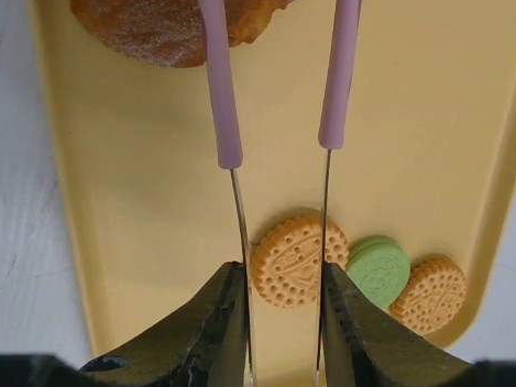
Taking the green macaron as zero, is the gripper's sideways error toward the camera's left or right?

left

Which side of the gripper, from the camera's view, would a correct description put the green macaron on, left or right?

right

